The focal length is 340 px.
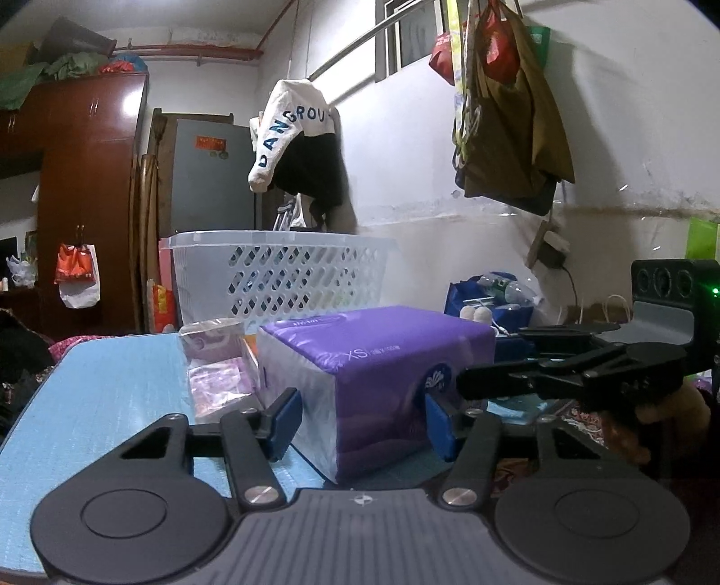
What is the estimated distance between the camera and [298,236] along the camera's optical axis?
0.335 metres

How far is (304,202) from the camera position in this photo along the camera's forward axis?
1.561m

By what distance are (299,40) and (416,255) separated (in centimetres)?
204.5

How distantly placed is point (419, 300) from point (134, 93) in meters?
2.529

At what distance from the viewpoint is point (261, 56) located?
245.3 centimetres

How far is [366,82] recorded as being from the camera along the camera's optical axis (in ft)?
4.271

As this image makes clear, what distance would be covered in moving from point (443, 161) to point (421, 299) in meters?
0.503

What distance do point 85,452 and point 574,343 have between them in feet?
1.084

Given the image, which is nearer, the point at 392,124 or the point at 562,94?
the point at 562,94

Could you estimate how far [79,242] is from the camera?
1680 millimetres

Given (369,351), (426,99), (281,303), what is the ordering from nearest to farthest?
(369,351), (281,303), (426,99)

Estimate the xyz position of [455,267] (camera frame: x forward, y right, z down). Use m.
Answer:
(1.063, 0.312, -0.171)

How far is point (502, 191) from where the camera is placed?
67.4 centimetres

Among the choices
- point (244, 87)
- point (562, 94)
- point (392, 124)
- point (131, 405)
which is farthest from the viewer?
point (244, 87)

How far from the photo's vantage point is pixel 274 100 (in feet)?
4.098

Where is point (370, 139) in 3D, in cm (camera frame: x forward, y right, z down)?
(133.9, 4.7, -80.3)

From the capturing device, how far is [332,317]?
0.204m

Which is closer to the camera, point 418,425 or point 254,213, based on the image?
point 418,425

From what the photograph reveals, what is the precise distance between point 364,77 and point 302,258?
4.755 ft

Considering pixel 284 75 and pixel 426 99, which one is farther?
pixel 284 75

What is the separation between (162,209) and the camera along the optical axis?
2.324 m

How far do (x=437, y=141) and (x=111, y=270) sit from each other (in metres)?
2.194

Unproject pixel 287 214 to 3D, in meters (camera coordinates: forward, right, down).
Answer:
(1.995, -0.450, -0.657)
